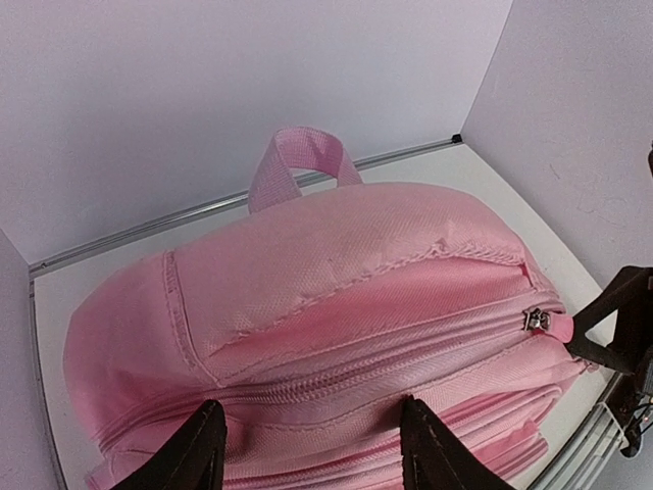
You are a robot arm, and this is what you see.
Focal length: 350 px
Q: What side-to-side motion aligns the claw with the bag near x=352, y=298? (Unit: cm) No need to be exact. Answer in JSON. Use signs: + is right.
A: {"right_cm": 1}
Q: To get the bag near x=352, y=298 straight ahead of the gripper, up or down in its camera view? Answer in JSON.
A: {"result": "up"}
